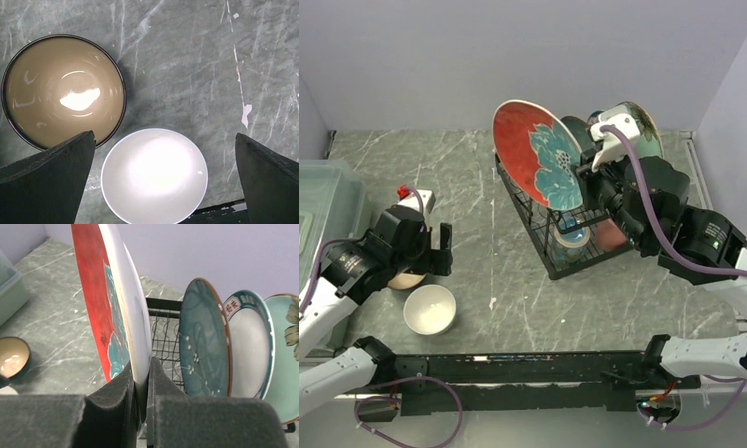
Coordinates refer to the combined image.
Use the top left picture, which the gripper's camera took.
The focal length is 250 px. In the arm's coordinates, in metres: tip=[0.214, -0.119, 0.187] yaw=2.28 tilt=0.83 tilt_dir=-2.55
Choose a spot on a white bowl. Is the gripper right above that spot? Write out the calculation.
White bowl: at (154, 177)
Going straight down, the gripper lands at: (152, 113)
Gap right in the image ≈ 0.002 m
Gap up in the image ≈ -0.082 m
Image right, in the arm's axes = (cos(yaw), sin(yaw)) = (cos(2.28), sin(2.28)) = (-0.651, 0.759)
Image up, in the arm's axes = (-sin(yaw), cos(yaw)) = (-0.759, -0.651)
Move = gap right · image right + gap up · image up = 0.002 · (-0.651, 0.759) + (-0.082) · (-0.759, -0.651) = (0.061, 0.055) m
Target = tip + move = (0.214, -0.119) + (0.061, 0.055) = (0.275, -0.064) m
Length of the move = √(0.061² + 0.055²) = 0.082 m
Lined up (within 0.02 m)? 0.082 ≥ 0.02, so no
